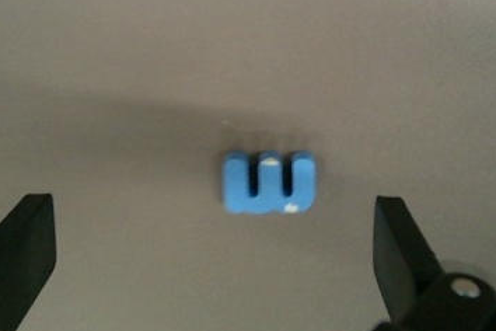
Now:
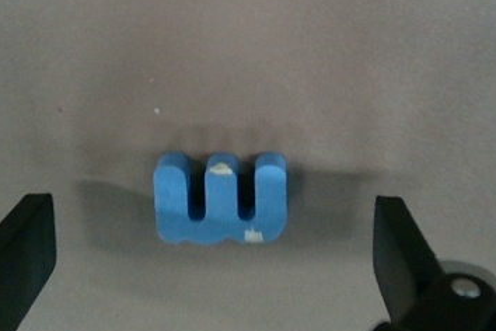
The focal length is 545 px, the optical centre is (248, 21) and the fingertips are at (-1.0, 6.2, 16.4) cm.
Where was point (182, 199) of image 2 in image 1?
[243, 182]
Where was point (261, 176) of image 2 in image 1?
[296, 166]
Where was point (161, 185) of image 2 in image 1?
[228, 173]
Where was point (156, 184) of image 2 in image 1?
[224, 172]
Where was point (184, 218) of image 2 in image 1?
[244, 195]
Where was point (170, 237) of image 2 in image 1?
[232, 209]
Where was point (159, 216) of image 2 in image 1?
[225, 194]
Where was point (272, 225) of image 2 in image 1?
[304, 201]
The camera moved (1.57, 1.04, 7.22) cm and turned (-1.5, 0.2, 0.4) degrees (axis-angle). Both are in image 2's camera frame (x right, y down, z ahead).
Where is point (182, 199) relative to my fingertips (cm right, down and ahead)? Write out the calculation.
Match in image 1: (243, 182)
Lens distortion: small
With the camera's turn undone = (243, 182) rotated by (1.5, -0.2, -0.4) degrees = (242, 167)
Shift in x = 242 - 182 = 60 px
Pixels from centre = 242 - 248 = -6 px
Depth = (focal length * move right - pixels from centre * move ahead) / shift = (545 * 1.57 - (-6) * 7.22) / 60 = (855.65 - (-43.32)) / 60 = 898.97 / 60 = 15.0 cm
Right of the camera = (x - centre x) * depth / focal length = (182 - 248) * 15.0 / 545 = -1.8 cm
Down from the camera = (y - centre y) * depth / focal length = (199 - 21) * 15.0 / 545 = 4.9 cm
From the fingertips = (right, down, depth) - fingertips = (-1.8, 4.9, 15.0) - (-1.0, 6.2, 16.4) = (-0.8, -1.3, -1.4) cm
Between the fingers? maybe
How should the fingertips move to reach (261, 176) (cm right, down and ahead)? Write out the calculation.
Match in image 1: (296, 166)
Lens distortion: small
With the camera's turn undone = (296, 166) rotated by (1.5, -0.2, -0.4) degrees = (295, 150)
Shift in x = 295 - 261 = 34 px
Pixels from centre = 295 - 248 = 47 px
Depth = (focal length * move right - pixels from centre * move ahead) / shift = (545 * 1.57 - 47 * 7.22) / 34 = (855.65 - 339.34) / 34 = 516.31 / 34 = 15.2 cm
Right of the camera = (x - centre x) * depth / focal length = (261 - 248) * 15.2 / 545 = 0.4 cm
Down from the camera = (y - centre y) * depth / focal length = (176 - 21) * 15.2 / 545 = 4.3 cm
From the fingertips = (right, down, depth) - fingertips = (0.4, 4.3, 15.2) - (-1.0, 6.2, 16.4) = (1.4, -1.9, -1.2) cm
Between the fingers? no
